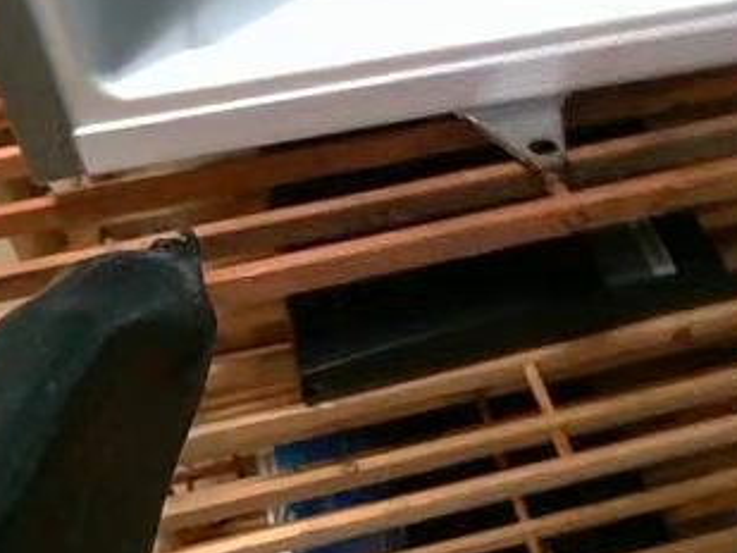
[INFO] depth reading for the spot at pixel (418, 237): 0.395 meters
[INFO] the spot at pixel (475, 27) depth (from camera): 0.414 meters
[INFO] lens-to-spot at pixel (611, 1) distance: 0.417 meters
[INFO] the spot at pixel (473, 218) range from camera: 0.401 meters
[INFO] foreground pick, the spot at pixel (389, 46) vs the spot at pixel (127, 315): the spot at pixel (127, 315)
